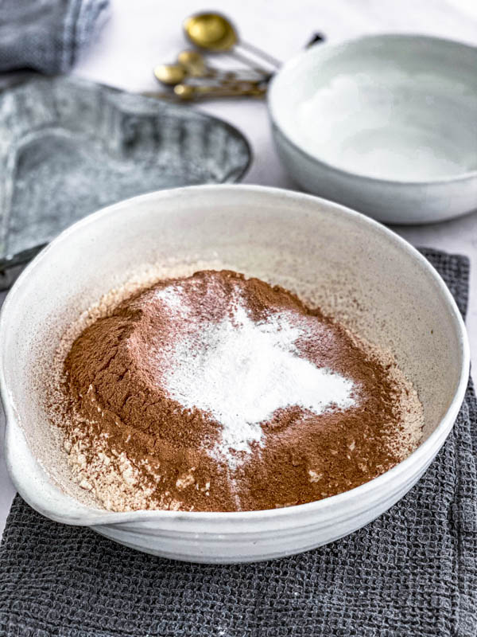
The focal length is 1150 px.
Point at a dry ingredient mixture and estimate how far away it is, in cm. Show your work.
Location: (227, 400)
Edges: (56, 394), (421, 407)
Size in the image = sqrt((421 - 56)^2 + (407 - 394)^2) = 365 px
Physical size ≈ 17.5 cm
Depth = focal length * physical size / size in the image = 1150 * 17.5 / 365 = 55.1 cm
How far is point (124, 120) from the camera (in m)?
0.773
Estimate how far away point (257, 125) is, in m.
0.792
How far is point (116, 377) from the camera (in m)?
0.553
